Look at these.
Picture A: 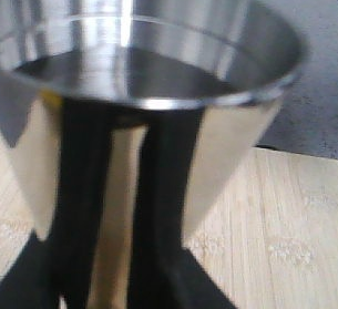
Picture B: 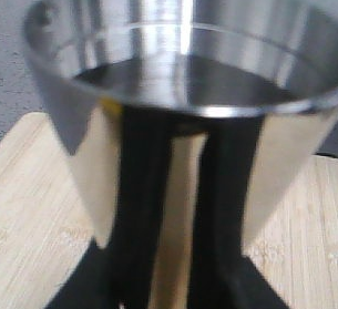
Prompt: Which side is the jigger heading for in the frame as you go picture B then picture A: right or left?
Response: left

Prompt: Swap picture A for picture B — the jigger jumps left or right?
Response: right

